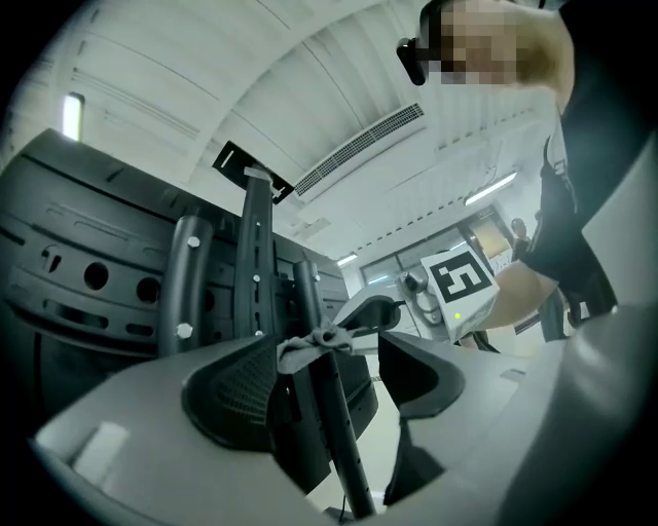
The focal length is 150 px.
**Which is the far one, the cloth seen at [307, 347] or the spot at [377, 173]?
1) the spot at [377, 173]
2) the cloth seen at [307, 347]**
1

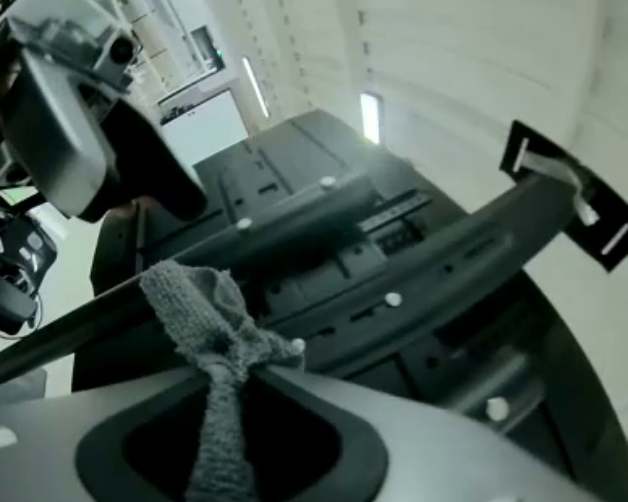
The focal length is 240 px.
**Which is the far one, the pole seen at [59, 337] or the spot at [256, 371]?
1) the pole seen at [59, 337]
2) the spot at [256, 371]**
1

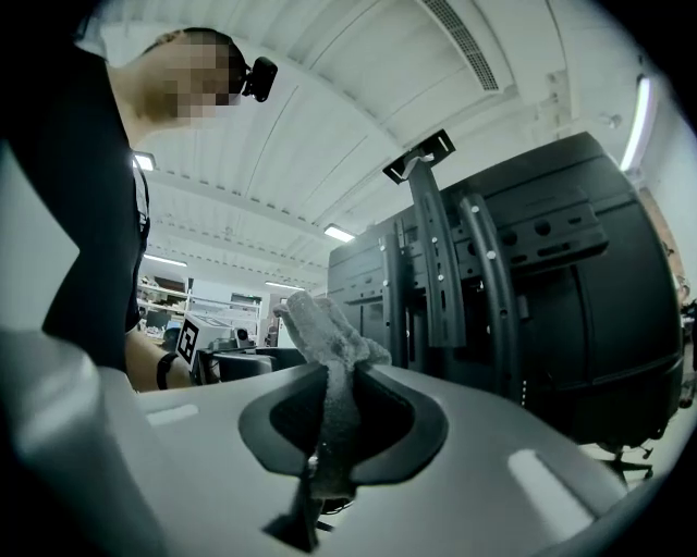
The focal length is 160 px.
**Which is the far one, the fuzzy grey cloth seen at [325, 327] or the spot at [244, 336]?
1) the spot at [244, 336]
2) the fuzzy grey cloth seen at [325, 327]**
1

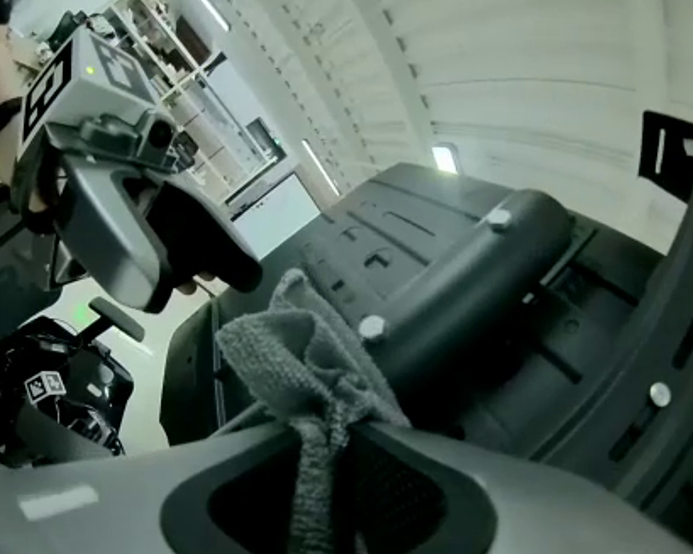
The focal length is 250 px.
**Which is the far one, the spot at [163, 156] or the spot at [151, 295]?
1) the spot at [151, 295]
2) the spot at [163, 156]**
2

